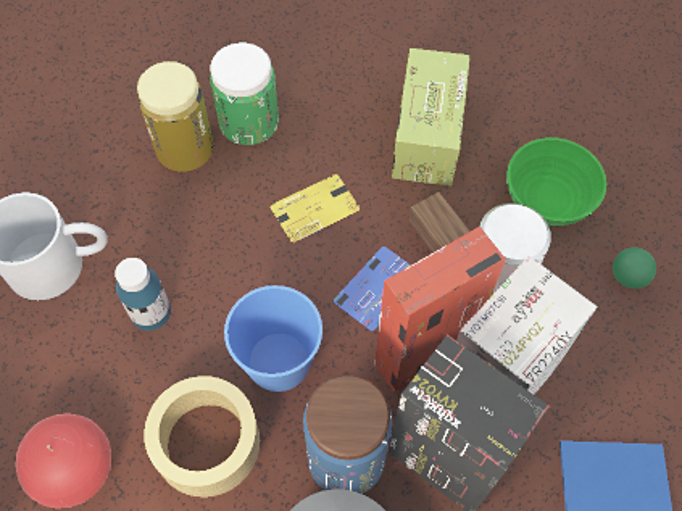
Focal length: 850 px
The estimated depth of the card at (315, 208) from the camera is 94.0 cm.
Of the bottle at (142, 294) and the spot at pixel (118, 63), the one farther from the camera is the spot at pixel (118, 63).
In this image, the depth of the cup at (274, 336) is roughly 86.8 cm.
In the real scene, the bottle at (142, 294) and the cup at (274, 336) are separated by 14.3 cm, point to point.
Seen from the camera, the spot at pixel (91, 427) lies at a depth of 76.6 cm.
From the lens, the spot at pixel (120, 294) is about 81.4 cm away.
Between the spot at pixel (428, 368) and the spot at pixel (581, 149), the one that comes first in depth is the spot at pixel (428, 368).
